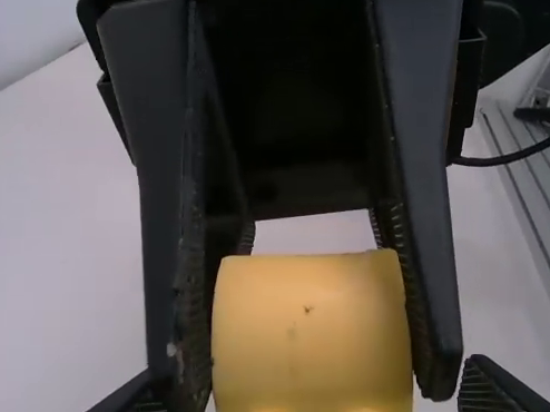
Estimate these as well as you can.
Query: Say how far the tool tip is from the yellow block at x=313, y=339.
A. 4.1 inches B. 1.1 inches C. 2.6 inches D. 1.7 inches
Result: B. 1.1 inches
